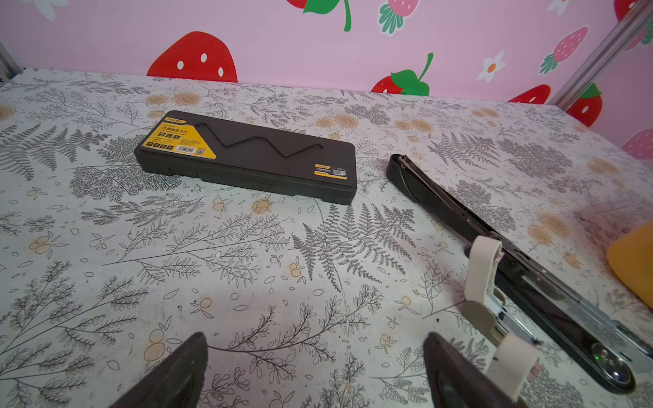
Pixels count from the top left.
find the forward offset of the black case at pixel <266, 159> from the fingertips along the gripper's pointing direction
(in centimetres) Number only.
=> 20.4
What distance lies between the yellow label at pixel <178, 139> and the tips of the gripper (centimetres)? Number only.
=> 26.7
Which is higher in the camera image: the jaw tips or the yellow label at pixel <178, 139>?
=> the yellow label at pixel <178, 139>
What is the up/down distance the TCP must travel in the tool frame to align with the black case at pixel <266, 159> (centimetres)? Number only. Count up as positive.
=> 2.1
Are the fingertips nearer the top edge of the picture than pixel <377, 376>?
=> yes
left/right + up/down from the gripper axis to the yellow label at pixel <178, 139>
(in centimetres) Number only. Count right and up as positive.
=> [-15.7, 4.1]
